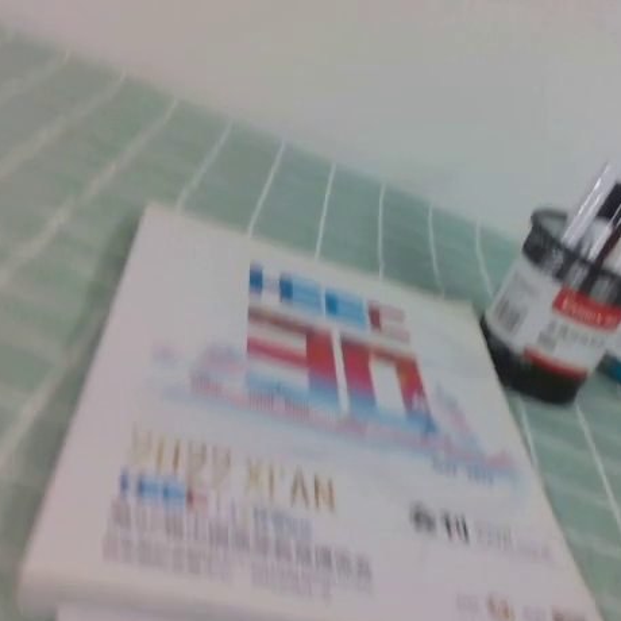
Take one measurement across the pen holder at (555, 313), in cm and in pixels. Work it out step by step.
True size ≈ 9.9 cm
Edge pixels: (519, 391), (591, 261)
Size in pixels = √((591 − 519)² + (391 − 261)²) = 149 px
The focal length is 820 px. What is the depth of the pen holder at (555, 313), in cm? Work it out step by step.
Distance from the camera = focal length × true size / size in pixels = 820 × 9.9 / 149 = 54.5 cm
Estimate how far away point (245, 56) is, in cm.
74.3
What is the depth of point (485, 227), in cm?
81.9
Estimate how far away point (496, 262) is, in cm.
75.8
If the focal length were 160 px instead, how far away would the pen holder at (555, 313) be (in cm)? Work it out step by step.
Distance from the camera = focal length × true size / size in pixels = 160 × 9.9 / 149 = 10.6 cm
